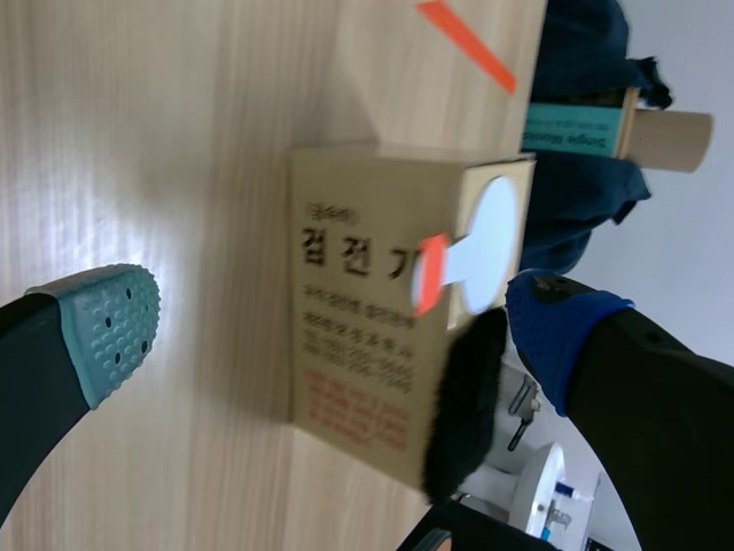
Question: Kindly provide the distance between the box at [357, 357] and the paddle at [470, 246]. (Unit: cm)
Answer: 8.7 cm

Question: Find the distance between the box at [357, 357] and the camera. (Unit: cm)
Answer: 24.6 cm

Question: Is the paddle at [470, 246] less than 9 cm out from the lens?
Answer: no

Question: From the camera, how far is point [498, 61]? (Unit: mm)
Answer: 460 mm

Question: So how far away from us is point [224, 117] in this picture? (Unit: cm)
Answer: 20.9 cm

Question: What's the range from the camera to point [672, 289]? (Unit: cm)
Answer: 134.9 cm

